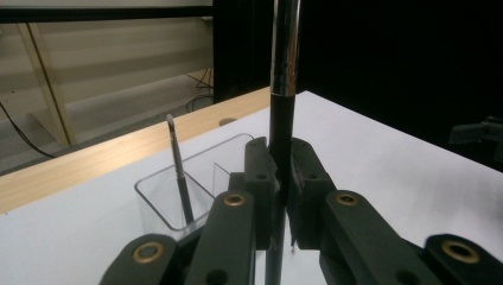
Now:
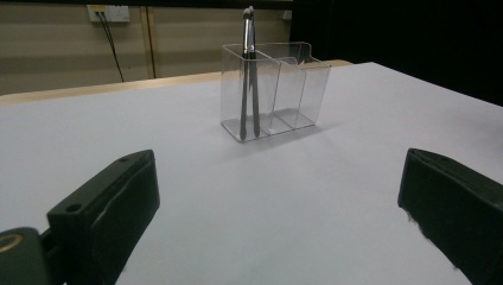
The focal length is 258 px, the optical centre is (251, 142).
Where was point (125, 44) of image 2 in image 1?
[3, 63]
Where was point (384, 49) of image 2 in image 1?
[309, 56]
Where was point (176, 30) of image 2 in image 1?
[74, 40]
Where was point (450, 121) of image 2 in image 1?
[395, 178]
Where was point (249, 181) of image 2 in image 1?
out of view
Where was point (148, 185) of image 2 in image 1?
on the gripper
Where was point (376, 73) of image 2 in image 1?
[314, 109]
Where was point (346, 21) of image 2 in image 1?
[270, 26]
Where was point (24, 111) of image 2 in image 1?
out of view
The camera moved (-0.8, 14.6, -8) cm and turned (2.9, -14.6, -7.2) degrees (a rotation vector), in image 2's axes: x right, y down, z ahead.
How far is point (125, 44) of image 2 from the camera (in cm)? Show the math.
Same point in image 1: (3, 63)
Lens distortion: small
Without the rotation = (3, 63) rotated by (-2.9, 14.6, 7.2) degrees = (117, 68)
Disparity in y = 68 - 44 = 24 px
Pixels from centre = 68 - 142 = -74 px
Depth = (focal length · move down - pixels from centre · move ahead) / disparity = (258 · 14.6 - (-74) · (-8)) / 24 = (3766.8 - 592) / 24 = 3174.8 / 24 = 132.3 cm
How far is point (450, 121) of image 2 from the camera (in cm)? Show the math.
Same point in image 1: (395, 178)
Lens distortion: small
Without the rotation = (395, 178) rotated by (-2.9, 14.6, 7.2) degrees = (492, 227)
Disparity in y = 227 - 121 = 106 px
Pixels from centre = 227 - 142 = 85 px
Depth = (focal length · move down - pixels from centre · move ahead) / disparity = (258 · 14.6 - 85 · (-8)) / 106 = (3766.8 - (-680)) / 106 = 4446.8 / 106 = 42.0 cm
